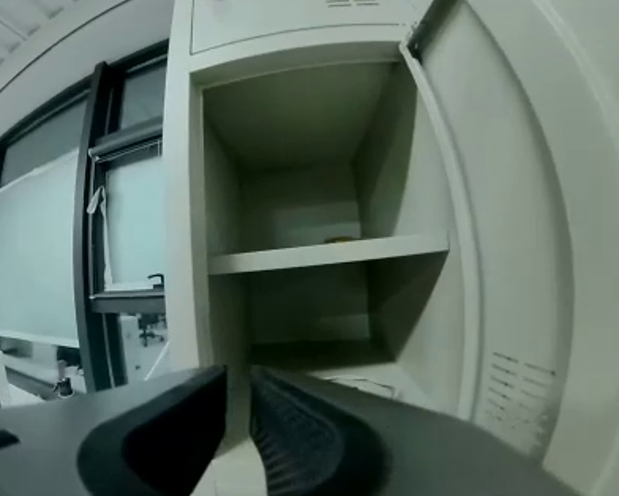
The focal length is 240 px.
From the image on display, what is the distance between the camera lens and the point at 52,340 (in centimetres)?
86.0

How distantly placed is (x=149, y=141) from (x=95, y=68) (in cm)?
92.5

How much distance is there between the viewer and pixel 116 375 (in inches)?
36.35

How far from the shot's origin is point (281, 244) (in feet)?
2.012

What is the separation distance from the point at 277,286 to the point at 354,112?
424 millimetres

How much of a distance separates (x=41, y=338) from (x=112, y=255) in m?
0.887

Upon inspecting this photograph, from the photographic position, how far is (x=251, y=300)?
0.596 m

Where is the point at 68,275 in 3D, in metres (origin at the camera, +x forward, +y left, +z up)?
(0.899, 1.333, -0.160)

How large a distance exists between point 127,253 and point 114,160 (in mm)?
562

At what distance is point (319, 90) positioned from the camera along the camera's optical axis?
31.1cm

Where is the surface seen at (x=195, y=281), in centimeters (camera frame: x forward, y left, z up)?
(19.4, 10.0, -3.1)

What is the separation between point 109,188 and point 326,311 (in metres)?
1.272

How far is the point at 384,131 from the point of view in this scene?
1.276ft

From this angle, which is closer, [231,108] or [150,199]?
[231,108]

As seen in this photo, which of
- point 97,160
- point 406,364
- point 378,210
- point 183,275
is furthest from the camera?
point 97,160

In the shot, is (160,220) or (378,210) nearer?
(378,210)

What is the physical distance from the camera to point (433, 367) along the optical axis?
30.0 cm

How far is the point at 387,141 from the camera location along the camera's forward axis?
388mm

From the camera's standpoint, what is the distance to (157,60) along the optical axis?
1114 mm

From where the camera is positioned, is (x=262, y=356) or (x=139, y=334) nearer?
(x=262, y=356)

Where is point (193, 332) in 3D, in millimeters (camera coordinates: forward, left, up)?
(186, 99, -76)

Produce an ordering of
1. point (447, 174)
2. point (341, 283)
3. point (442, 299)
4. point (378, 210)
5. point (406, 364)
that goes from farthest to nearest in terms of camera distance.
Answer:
point (341, 283), point (378, 210), point (406, 364), point (442, 299), point (447, 174)

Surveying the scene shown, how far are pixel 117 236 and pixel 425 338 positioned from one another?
131.7 centimetres
